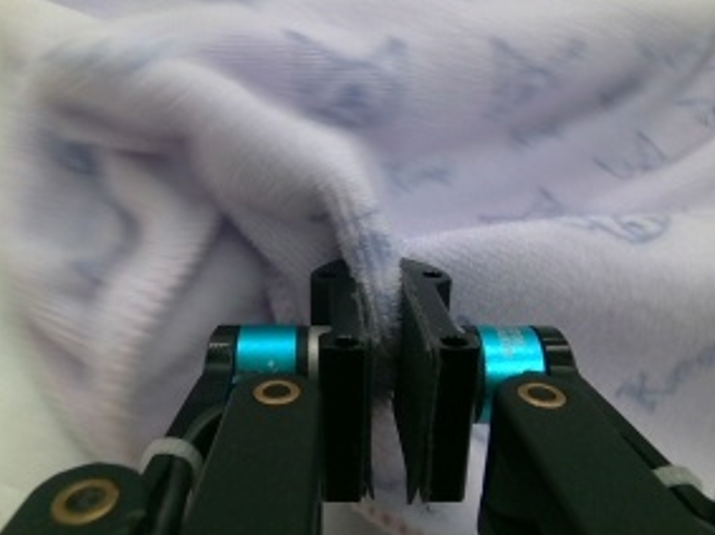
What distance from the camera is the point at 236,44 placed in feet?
0.442

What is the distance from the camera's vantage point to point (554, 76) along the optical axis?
180 millimetres

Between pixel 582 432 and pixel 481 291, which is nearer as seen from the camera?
pixel 582 432

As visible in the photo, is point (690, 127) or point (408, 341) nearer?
point (408, 341)

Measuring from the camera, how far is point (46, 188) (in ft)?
0.388

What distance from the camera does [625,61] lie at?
0.196 m

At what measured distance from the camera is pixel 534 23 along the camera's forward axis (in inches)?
7.18

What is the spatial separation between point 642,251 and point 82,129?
130 millimetres

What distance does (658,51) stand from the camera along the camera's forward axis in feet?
0.671

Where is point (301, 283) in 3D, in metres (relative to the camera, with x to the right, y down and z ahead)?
(-0.011, 0.003, 0.111)

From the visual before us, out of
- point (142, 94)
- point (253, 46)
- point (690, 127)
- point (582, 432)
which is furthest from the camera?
point (690, 127)

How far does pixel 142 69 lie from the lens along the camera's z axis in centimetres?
11.3

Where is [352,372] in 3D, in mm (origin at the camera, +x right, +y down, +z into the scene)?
(-1, 15, 78)

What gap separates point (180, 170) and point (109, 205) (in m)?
0.018

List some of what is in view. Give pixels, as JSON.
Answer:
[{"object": "towel", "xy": [380, 167]}]

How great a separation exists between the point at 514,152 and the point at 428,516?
0.120m

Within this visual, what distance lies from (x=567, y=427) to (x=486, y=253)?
55 mm

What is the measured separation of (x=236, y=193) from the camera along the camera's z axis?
11.0 centimetres
